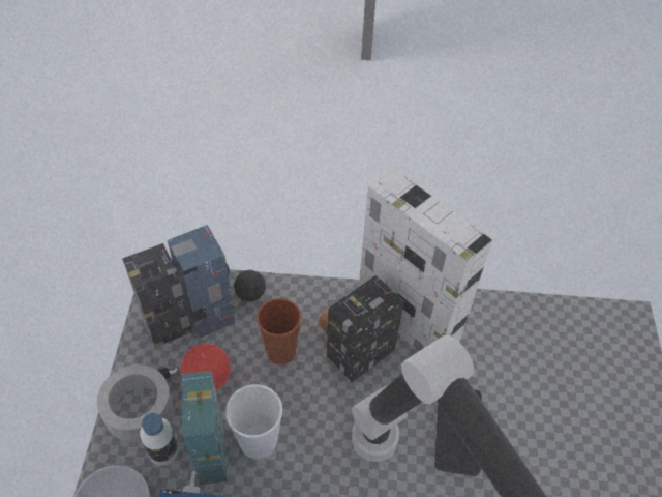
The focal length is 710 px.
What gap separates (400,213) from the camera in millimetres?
1024

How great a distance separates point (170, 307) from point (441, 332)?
435mm

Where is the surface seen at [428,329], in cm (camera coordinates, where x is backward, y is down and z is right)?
(-115.1, 13.0, 15.7)

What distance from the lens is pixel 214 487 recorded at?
106.7 cm

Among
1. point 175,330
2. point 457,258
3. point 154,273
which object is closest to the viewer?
point 457,258

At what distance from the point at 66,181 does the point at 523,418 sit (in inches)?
78.13

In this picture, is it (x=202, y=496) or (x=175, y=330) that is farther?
(x=175, y=330)

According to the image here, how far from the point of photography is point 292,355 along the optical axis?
46.59 inches

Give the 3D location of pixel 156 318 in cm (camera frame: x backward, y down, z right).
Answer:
(-115.0, 11.3, -28.3)

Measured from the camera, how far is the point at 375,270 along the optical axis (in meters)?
1.173

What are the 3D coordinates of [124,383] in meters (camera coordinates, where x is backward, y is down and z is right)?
(-1.135, 0.217, -0.331)

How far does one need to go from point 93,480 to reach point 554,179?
206.7 cm

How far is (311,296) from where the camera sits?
4.205 feet

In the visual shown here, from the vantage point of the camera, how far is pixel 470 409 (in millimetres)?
781

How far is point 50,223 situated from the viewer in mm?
2459

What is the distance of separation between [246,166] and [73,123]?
2.389ft

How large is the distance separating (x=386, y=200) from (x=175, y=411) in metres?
0.480

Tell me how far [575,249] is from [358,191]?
0.772 m

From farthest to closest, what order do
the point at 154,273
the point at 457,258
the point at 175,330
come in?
the point at 175,330, the point at 154,273, the point at 457,258

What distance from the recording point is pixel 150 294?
1.097 meters

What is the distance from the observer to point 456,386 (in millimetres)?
784
